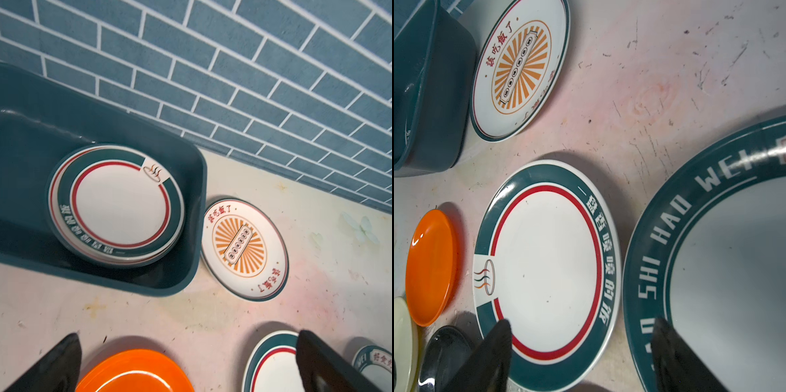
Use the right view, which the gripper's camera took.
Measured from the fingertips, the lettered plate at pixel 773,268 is 110 millimeters away.
